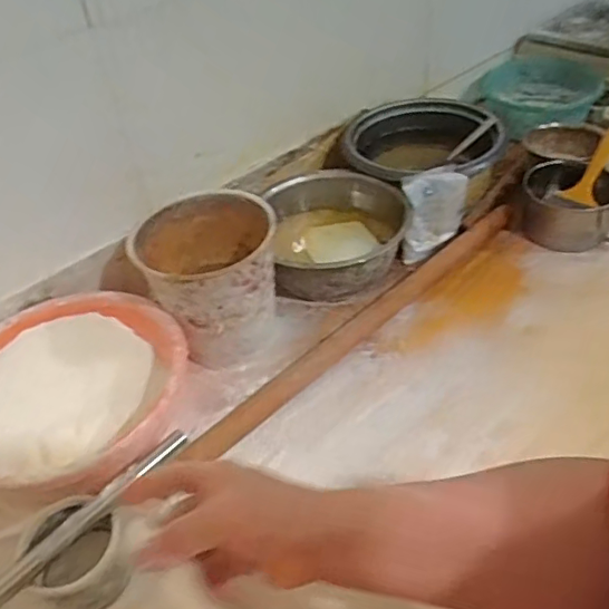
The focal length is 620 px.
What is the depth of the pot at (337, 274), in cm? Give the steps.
Opposite edges: (262, 197), (406, 198)
Real span ≈ 21.4 cm
Apparent span = √((406 − 262)² + (198 − 197)²) = 144 px
Distance from the camera = focal length × real span ÷ apparent span = 620 × 21.4 ÷ 144 = 92.1 cm
